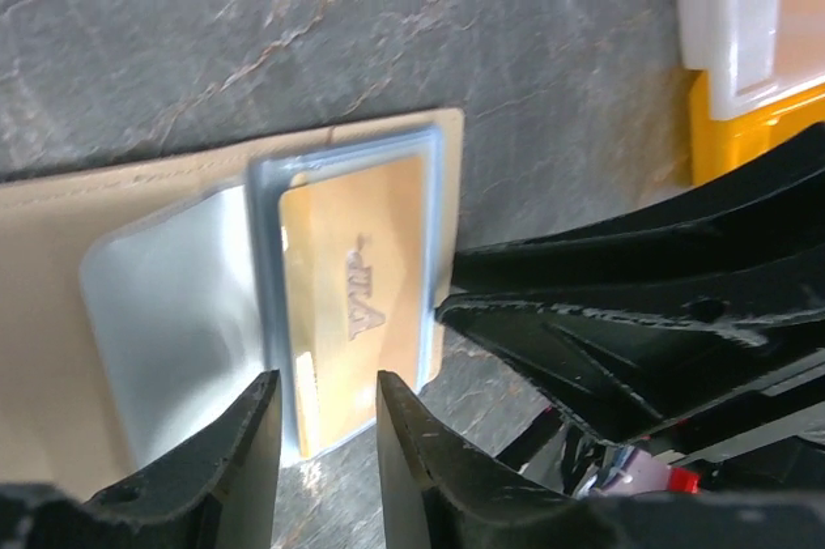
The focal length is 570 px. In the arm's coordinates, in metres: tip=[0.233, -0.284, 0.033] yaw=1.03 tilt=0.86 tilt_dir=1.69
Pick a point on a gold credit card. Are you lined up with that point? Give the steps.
Gold credit card: at (352, 216)
Spot straight below the gripper: (281, 360)
Error right in the picture ≈ 0.025 m
Error up in the picture ≈ 0.038 m
Picture right, in the arm's axes = (cos(yaw), sin(yaw)) = (cos(1.03), sin(1.03)) = (0.515, 0.857)
Picture up, in the arm's axes = (-sin(yaw), cos(yaw)) = (-0.857, 0.515)
Move = error right × picture right + error up × picture up = 0.025 × (0.515, 0.857) + 0.038 × (-0.857, 0.515) = (-0.020, 0.041) m
New position = tip + move = (0.233, -0.284) + (-0.020, 0.041) = (0.213, -0.243) m
Length of the move = √((-0.020)² + 0.041²) = 0.046 m
Lined up (within 0.02 m)? 0.046 ≥ 0.02, so no
